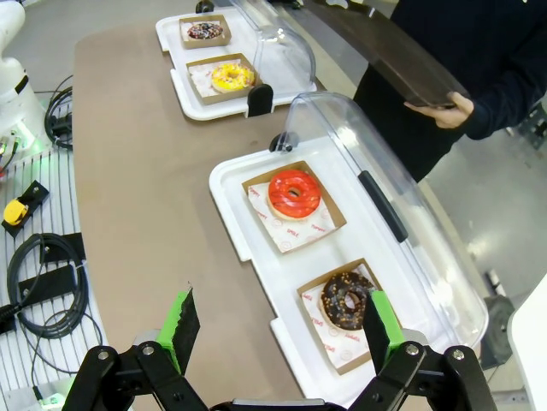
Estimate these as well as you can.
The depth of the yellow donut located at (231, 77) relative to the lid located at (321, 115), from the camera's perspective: farther.
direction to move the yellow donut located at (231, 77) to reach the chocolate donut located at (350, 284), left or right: right
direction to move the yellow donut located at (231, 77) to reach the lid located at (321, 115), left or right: right
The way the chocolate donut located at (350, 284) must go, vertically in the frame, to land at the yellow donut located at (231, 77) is up.
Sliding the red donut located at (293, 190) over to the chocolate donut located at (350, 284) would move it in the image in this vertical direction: down.
